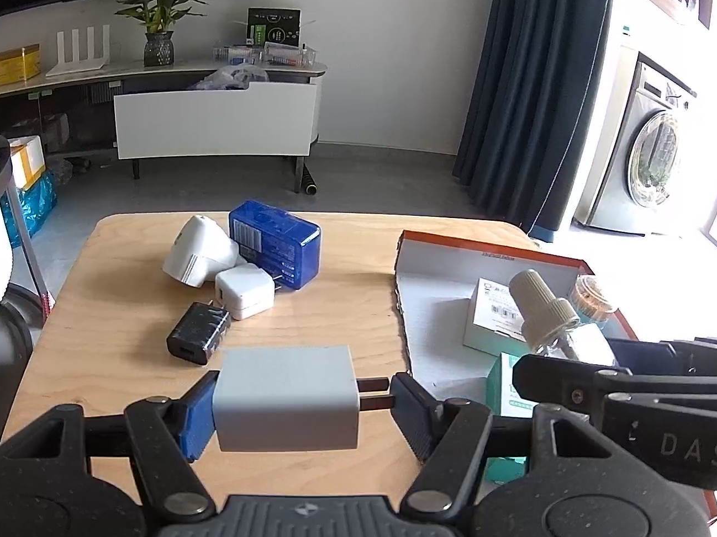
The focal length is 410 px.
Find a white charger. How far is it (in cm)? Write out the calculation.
Pixel: (287, 403)
Edges: (212, 400), (389, 397)
Size in the image = sqrt((389 - 212)^2 + (400 - 397)^2) = 177 px
Actual size ≈ 5.7 cm
Depth = focal length * actual size / size in the image = 410 * 5.7 / 177 = 13.2 cm
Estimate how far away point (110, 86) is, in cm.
105.0
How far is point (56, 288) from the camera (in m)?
0.906
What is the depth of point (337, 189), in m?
1.462
